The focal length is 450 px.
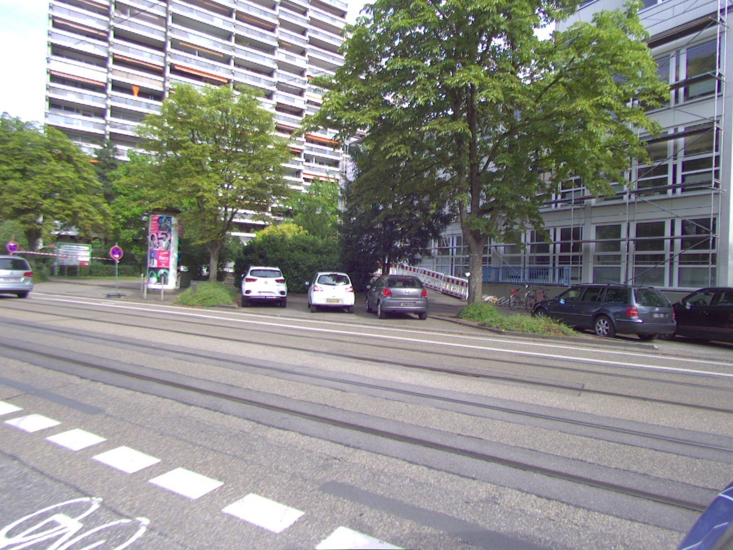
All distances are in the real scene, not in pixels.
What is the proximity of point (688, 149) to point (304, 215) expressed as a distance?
121 feet

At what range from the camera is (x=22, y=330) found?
32.5ft

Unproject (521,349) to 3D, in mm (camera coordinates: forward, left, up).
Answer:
(9708, -3311, -1520)

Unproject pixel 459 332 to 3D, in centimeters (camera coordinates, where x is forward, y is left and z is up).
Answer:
(1245, -254, -153)

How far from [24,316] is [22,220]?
2017 centimetres

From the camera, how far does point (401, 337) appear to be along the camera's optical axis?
11.1 metres

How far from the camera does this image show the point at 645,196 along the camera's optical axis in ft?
62.4

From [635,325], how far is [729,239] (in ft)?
31.1

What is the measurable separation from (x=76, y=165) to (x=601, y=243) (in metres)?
33.8

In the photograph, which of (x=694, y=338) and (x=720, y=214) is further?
(x=720, y=214)

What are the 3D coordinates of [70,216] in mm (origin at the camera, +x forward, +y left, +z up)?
(33620, 21848, 4162)

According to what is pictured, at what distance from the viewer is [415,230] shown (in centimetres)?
1914

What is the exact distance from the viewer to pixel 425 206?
63.4 ft

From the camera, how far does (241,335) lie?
10146mm

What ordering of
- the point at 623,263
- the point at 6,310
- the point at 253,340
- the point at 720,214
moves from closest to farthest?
1. the point at 253,340
2. the point at 6,310
3. the point at 720,214
4. the point at 623,263

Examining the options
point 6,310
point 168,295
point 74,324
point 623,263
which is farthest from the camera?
point 168,295

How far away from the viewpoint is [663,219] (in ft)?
63.1

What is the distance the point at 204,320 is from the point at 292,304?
7.80 m

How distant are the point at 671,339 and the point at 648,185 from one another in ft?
36.2

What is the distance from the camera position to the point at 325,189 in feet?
193

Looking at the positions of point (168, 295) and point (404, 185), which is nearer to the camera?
point (404, 185)

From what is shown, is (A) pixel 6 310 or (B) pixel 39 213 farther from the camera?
(B) pixel 39 213

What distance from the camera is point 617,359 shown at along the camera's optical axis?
396 inches
